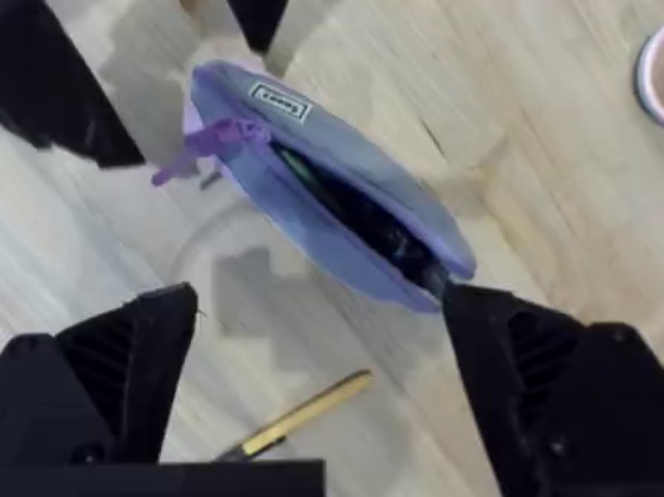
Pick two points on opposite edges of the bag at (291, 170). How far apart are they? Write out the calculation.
True size ≈ 22.3 cm
Edges: (185, 115), (475, 267)
Apparent size = √((475 - 185)² + (267 - 115)²) = 327 px
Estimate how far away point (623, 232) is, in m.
0.421
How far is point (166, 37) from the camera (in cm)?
38.6
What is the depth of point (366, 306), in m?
0.420
